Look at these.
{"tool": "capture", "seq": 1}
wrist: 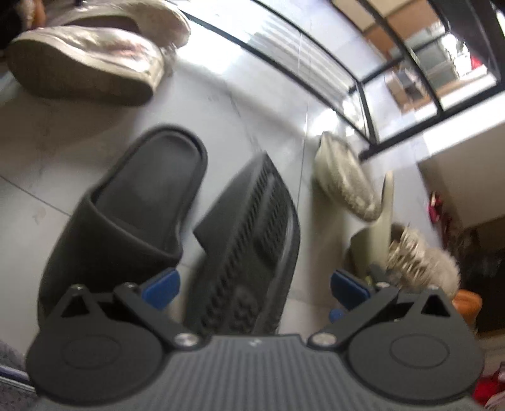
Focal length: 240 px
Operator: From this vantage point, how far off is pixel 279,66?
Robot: 0.379 m.
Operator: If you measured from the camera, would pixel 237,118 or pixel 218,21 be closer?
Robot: Pixel 237,118.
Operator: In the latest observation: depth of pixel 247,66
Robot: 0.425 m.
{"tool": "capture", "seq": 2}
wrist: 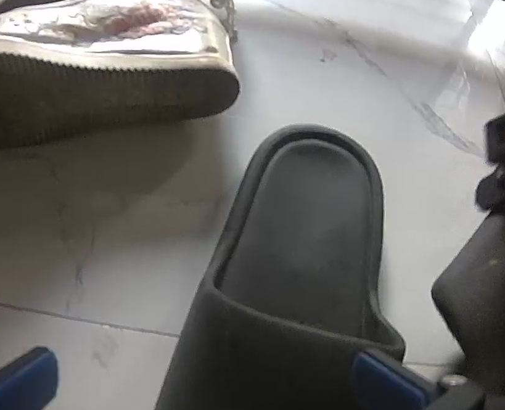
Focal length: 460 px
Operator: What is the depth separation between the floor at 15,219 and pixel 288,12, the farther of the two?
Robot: 0.138 m.
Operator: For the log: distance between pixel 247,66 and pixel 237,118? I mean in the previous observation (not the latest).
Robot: 0.169 m.
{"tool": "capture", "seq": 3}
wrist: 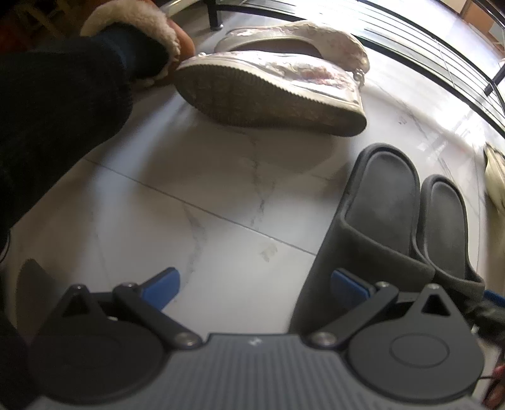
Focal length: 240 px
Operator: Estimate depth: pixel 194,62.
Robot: 0.208 m.
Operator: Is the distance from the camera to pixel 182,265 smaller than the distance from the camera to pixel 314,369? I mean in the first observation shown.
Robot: Nope.
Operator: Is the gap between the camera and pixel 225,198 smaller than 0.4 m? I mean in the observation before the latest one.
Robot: Yep.
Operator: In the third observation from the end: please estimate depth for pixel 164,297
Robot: 0.114 m.
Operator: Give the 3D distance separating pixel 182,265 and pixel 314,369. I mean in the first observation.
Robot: 0.213 m.
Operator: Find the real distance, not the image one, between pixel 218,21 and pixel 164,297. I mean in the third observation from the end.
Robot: 0.608 m.
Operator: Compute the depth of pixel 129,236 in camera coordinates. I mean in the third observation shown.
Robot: 0.237 m.
